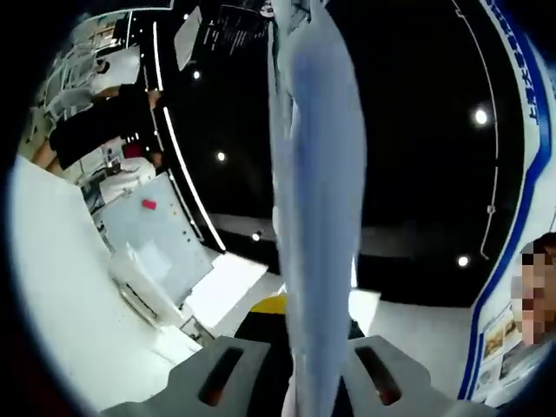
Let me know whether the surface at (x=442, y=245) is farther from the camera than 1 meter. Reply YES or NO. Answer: YES.
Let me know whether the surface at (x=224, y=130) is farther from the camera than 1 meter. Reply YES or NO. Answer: YES.
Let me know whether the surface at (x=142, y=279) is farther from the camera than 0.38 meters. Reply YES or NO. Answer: YES.
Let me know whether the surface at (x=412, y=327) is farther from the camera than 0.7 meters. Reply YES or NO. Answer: YES.
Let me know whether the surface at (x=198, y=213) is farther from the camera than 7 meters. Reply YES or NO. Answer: NO.
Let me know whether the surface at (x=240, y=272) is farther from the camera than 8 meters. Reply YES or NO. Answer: NO.
